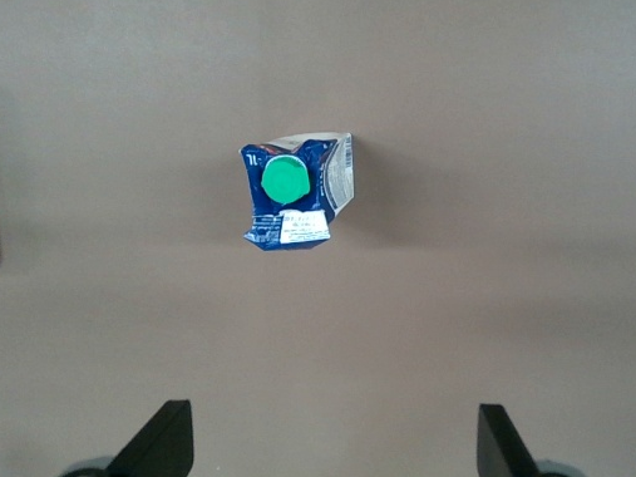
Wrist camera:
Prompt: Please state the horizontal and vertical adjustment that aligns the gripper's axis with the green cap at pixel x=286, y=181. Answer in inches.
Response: left 1.8 inches, up 3.1 inches

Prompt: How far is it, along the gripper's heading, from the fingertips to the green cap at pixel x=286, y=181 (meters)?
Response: 0.185 meters

